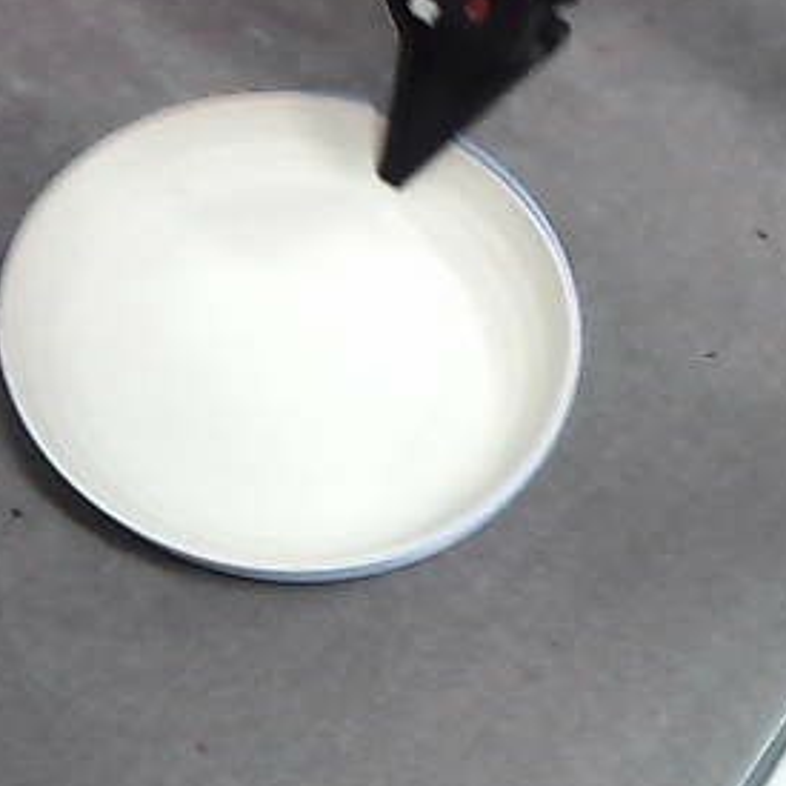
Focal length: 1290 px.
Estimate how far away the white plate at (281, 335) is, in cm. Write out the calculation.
True span ~ 21.7 cm
Edge pixels: (20, 220), (549, 451)
Apparent span = sqrt((549 - 20)**2 + (451 - 220)**2) = 577 px
Depth = focal length * true span / apparent span = 1290 * 21.7 / 577 = 48.5 cm
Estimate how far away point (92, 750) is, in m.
0.413
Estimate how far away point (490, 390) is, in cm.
50.9
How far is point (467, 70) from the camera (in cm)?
47.7
